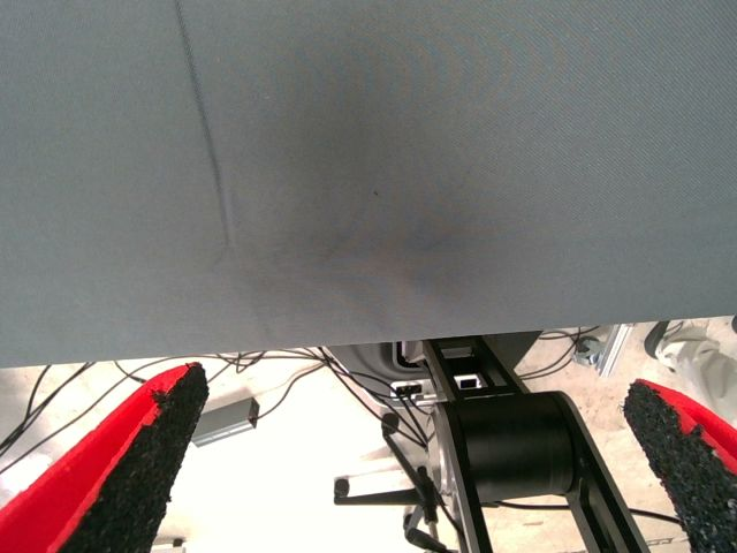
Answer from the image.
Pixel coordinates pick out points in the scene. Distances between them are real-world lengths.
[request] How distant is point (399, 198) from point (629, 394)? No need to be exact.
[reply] ~13 cm
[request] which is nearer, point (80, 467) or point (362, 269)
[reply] Point (80, 467)
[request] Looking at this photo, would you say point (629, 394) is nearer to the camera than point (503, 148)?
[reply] Yes
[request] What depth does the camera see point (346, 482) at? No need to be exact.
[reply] ~159 cm
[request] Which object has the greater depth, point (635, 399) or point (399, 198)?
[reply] Point (399, 198)
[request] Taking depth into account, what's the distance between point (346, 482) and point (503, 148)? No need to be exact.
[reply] ~160 cm
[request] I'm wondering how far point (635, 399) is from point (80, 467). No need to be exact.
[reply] ~10 cm
